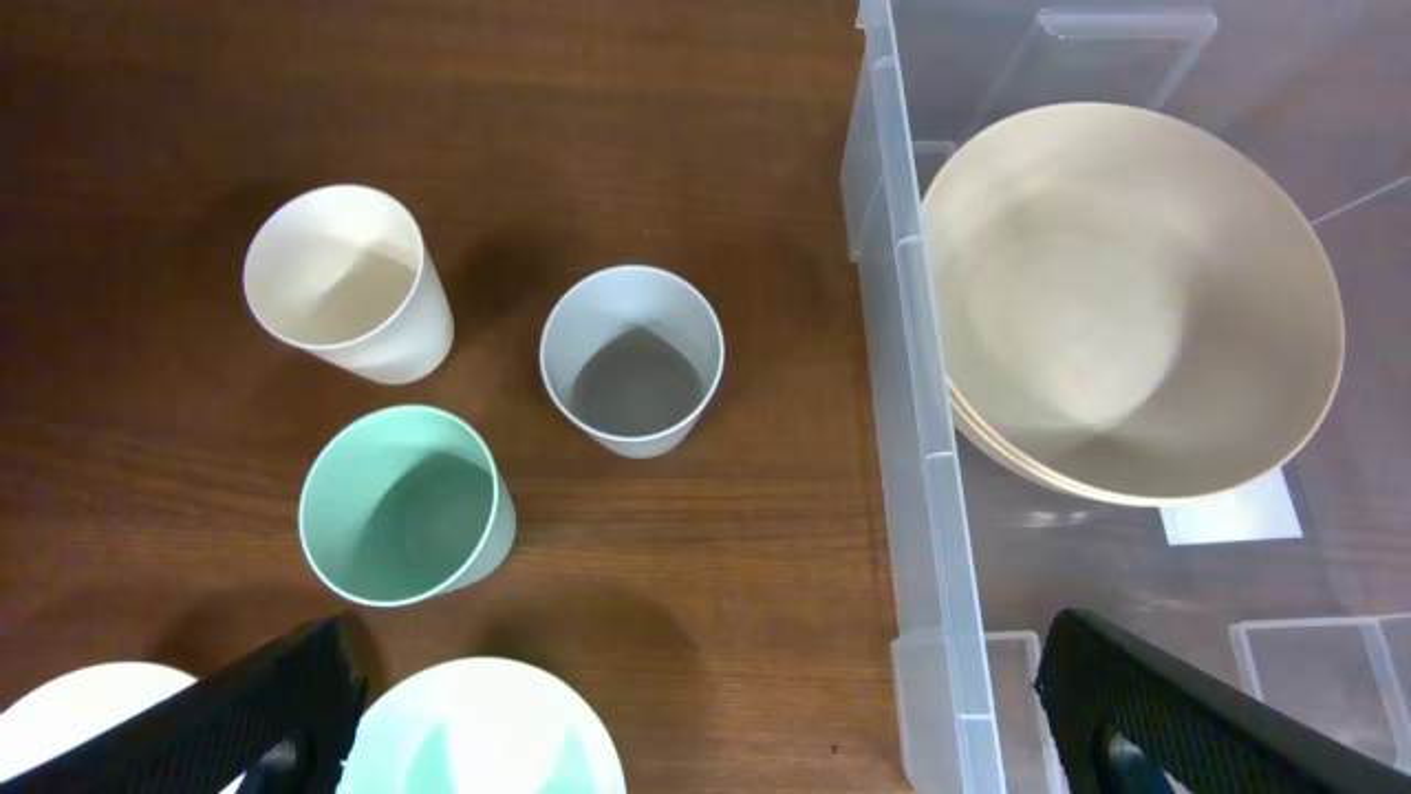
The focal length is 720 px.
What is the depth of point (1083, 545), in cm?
36.4
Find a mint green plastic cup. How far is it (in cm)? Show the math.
Pixel: (404, 503)
Edge pixels: (302, 539), (498, 471)
Span in the image = sqrt((498 - 302)^2 + (539 - 471)^2) = 207 px
Real span: about 9.5 cm
Distance from the camera = focal length * real span / span in the image = 720 * 9.5 / 207 = 33.0 cm
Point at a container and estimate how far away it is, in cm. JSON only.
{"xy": [1282, 73], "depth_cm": 37.2}
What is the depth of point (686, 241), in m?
0.411
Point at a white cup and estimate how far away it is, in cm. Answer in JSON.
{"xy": [345, 296], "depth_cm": 35.8}
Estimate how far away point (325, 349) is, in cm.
29.5
